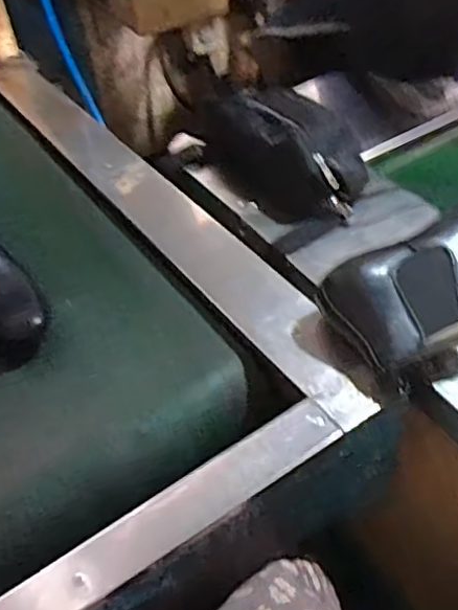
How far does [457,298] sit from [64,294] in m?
0.45

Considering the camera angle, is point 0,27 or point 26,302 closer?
point 26,302

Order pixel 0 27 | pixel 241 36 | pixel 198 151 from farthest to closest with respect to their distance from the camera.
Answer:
pixel 241 36 > pixel 0 27 > pixel 198 151

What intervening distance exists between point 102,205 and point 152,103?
119.1 cm

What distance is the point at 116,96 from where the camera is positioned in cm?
190.6

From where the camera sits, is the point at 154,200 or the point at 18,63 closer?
the point at 154,200

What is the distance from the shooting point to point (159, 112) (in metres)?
1.95

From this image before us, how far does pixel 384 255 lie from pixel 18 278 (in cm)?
41.0

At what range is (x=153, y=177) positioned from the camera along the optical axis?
85.1cm

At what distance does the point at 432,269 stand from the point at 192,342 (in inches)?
10.11

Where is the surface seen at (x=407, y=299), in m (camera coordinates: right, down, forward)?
(0.167, -0.005, 0.586)

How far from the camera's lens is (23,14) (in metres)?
1.21

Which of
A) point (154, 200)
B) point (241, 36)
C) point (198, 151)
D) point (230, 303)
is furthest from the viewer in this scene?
point (241, 36)

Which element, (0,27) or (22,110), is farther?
(0,27)

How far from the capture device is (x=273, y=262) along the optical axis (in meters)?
0.75

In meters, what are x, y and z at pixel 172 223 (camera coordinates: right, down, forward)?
(-0.070, -0.101, 0.775)

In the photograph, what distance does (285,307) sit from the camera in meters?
0.66

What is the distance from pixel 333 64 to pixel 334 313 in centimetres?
77.9

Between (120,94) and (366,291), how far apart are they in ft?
4.98

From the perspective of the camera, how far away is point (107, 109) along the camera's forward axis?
1.91 metres

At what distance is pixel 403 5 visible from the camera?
1.09m

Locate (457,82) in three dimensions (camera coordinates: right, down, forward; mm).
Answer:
(342, -333, 943)

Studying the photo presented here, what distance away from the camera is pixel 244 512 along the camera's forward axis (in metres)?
0.54
